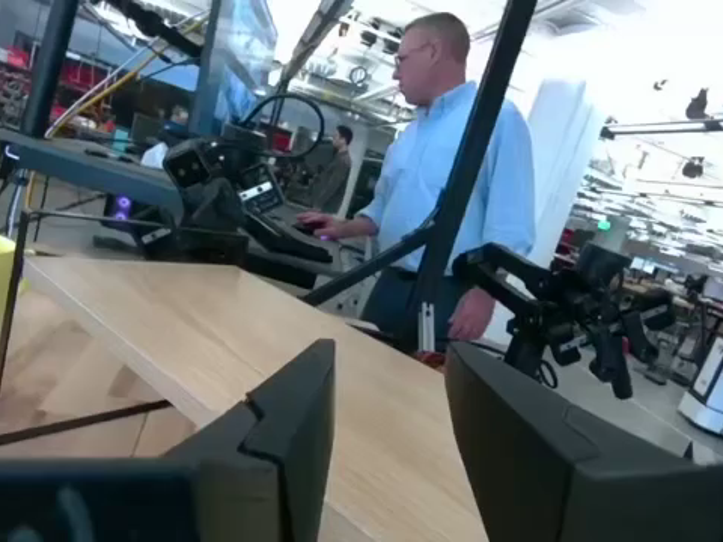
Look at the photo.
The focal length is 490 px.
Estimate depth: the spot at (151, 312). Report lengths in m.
It's roughly 0.312m from the lens.
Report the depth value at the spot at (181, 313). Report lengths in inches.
12.9in or so.
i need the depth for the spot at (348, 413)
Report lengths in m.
The depth is 0.266m.
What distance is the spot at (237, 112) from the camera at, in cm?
122.3cm.
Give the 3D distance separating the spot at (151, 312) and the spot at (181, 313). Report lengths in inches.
They're about 0.8in apart.
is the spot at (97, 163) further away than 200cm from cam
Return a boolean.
false
